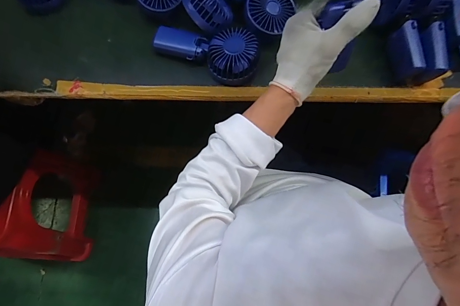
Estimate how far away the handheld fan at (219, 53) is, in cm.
45.4
